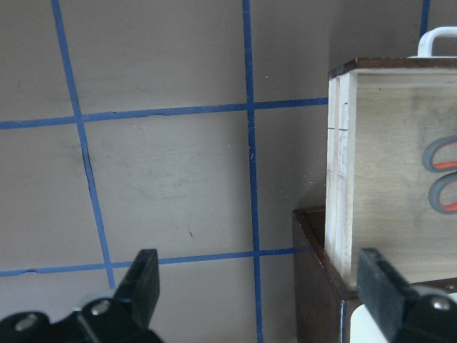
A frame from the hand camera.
tool-frame planar end effector move to the scissors: 21.9 cm to the right, then 2.0 cm up
remaining stroke from fingertips to the handle at pixel (446,31): 20.1 cm
the handle at pixel (446,31) L/R of the fingertips: Right
Image vertical correction to aim the jaws at the handle at pixel (446,31): Up
